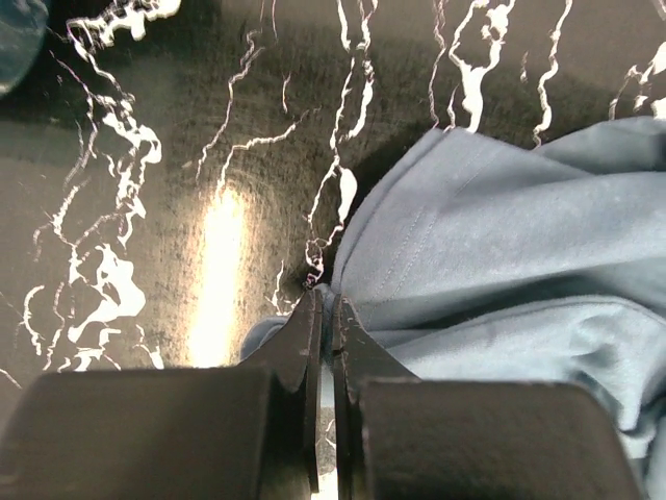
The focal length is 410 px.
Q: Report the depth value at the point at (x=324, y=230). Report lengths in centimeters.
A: Depth: 21.0 cm.
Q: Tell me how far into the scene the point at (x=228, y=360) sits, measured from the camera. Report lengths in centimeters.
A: I'd estimate 22.4 cm.
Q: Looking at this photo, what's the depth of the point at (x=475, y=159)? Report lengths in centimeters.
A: About 20.3 cm from the camera.
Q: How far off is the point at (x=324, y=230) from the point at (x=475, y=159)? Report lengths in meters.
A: About 0.084 m apart.
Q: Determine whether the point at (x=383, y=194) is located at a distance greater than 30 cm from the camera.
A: No.
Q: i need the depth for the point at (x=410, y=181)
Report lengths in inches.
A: It's about 7.9 in away.
